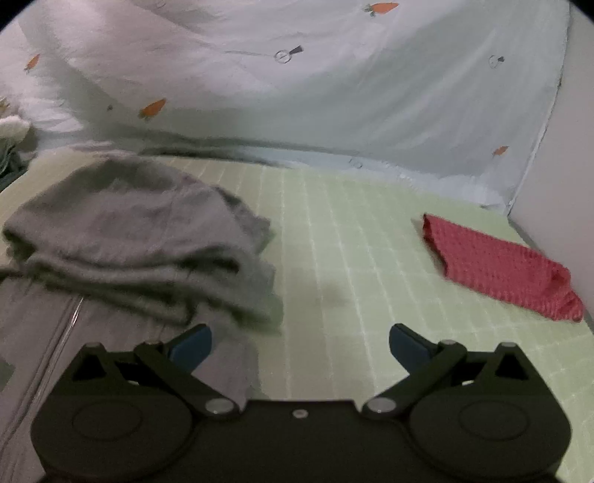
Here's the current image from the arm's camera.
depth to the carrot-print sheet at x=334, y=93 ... 46 centimetres
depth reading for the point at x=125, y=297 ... 21 centimetres
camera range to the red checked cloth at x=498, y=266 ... 39 centimetres
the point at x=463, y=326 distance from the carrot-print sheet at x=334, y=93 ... 45 centimetres
